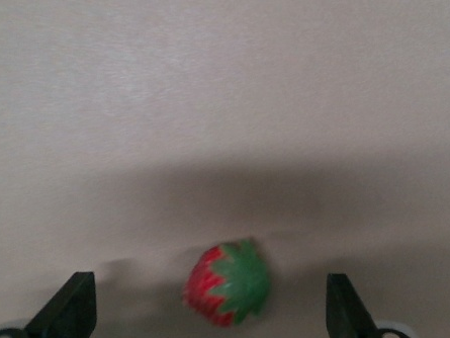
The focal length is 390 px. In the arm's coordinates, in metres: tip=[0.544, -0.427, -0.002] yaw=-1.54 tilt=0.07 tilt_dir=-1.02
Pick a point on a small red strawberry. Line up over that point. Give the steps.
Small red strawberry: pixel (228, 283)
Going straight down, the gripper lands at: (212, 282)
Offset right in the picture: about 0.006 m
Offset up in the picture: about 0.005 m
Picture right, in the arm's axes = (cos(yaw), sin(yaw)) = (cos(-1.54), sin(-1.54)) = (0.031, -1.000)
Picture up, in the arm's axes = (-sin(yaw), cos(yaw)) = (1.000, 0.031)
Move = offset right * picture right + offset up * picture up = 0.006 * (0.031, -1.000) + 0.005 * (1.000, 0.031) = (0.005, -0.006) m
Goal = tip + move = (0.544, -0.427) + (0.005, -0.006) = (0.549, -0.433) m
Length of the move = sqrt(0.005^2 + (-0.006)^2) = 0.008 m
Lined up already (within 0.02 m)? 0.008 < 0.02, so yes
